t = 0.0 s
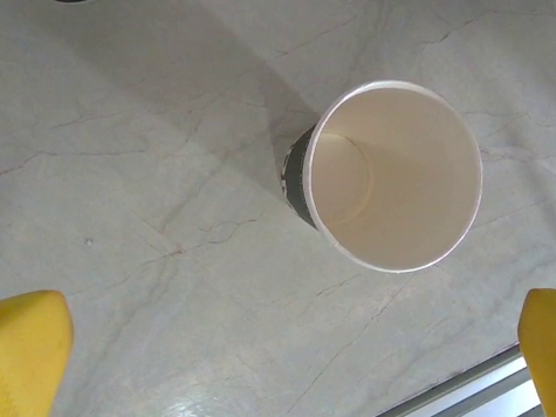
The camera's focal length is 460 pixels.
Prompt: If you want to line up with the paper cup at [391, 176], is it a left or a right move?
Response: right

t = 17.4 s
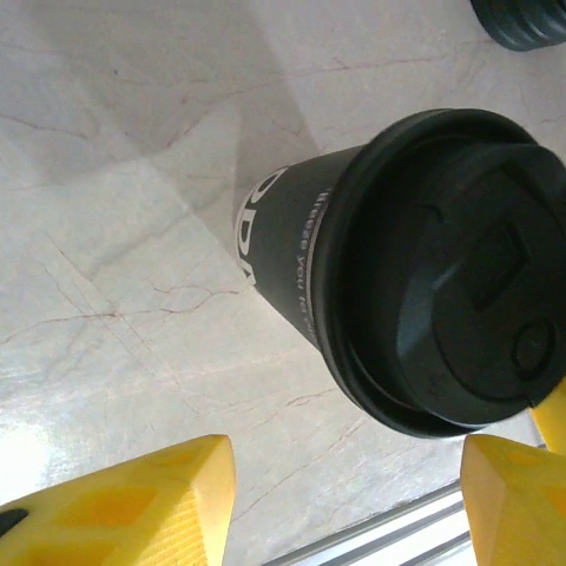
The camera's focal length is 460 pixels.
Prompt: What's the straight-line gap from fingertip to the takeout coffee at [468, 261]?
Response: 5.2 centimeters

